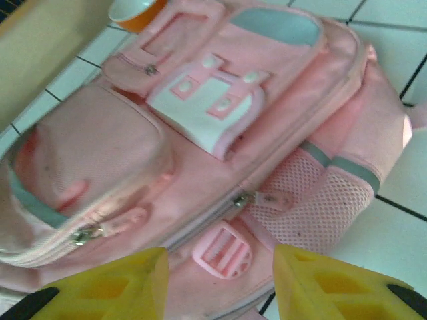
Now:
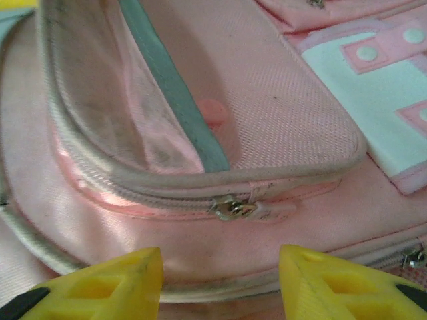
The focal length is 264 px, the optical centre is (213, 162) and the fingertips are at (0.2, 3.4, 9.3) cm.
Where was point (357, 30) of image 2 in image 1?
[177, 75]
